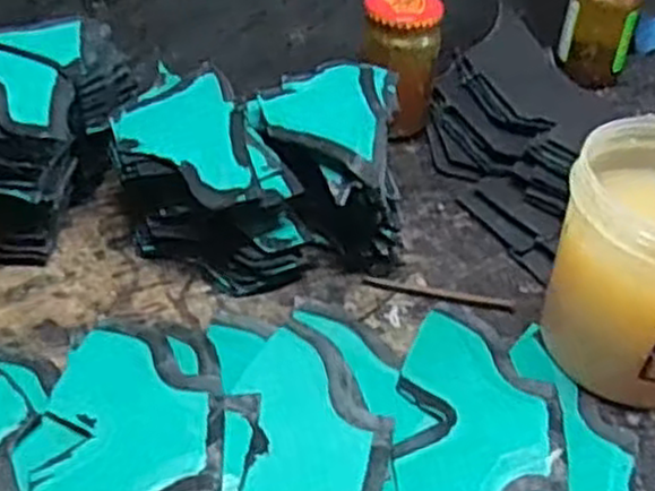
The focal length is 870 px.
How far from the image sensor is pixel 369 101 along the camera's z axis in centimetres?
57.3

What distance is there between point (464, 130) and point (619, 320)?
0.26 metres

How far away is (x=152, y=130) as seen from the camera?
21.92 inches

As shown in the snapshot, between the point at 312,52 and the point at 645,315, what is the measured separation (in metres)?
0.39

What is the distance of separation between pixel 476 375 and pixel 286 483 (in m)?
0.14

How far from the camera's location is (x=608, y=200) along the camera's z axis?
0.45m

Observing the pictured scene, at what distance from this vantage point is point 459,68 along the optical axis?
2.438 ft

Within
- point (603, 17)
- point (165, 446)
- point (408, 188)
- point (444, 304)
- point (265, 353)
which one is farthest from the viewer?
point (603, 17)

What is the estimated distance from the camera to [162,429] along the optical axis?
451 millimetres

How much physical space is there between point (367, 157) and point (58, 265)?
8.43 inches

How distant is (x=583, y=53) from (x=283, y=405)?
1.593ft

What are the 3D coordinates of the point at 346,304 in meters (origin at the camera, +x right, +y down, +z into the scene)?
(0.012, 0.038, 0.557)

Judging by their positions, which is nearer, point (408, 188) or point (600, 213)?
point (600, 213)

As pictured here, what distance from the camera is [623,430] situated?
1.603ft

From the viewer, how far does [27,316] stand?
530 mm

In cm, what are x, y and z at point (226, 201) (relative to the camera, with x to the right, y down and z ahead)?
(-6.0, -2.6, 51.7)

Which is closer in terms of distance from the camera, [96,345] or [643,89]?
[96,345]

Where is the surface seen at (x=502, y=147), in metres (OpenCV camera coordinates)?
(0.134, -0.075, 0.660)

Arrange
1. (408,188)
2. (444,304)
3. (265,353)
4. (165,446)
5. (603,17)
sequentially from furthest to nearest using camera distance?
(603,17), (408,188), (444,304), (265,353), (165,446)

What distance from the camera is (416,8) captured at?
0.67 metres

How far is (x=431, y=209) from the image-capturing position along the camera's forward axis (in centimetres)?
64.5

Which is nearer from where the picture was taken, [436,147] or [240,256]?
[240,256]

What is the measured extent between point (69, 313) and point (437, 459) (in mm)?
240
